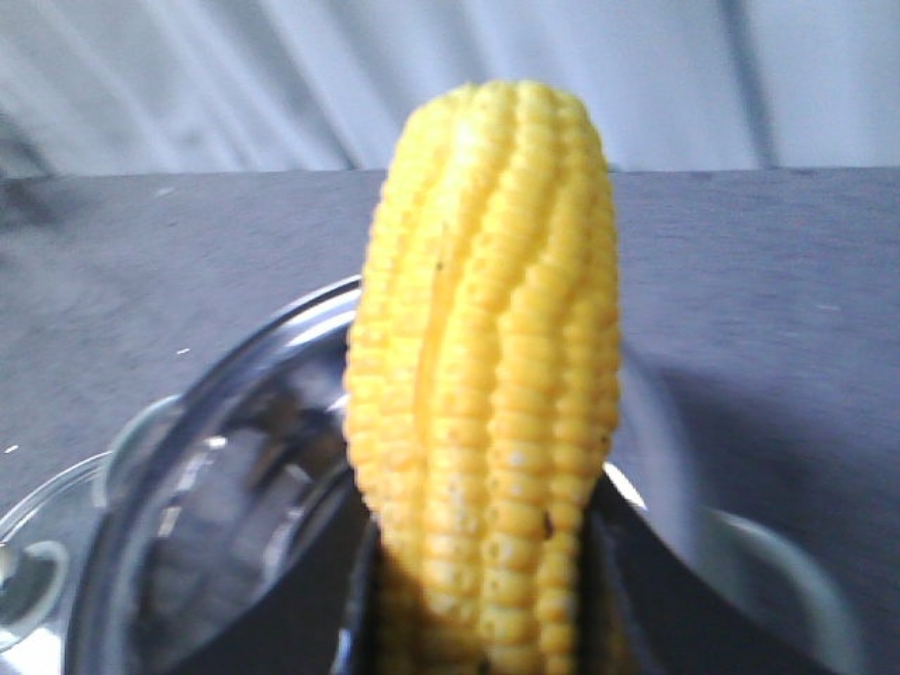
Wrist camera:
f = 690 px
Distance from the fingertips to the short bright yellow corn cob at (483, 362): 42 mm.
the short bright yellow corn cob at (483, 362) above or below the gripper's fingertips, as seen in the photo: Above.
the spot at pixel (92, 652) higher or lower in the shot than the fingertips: Lower.
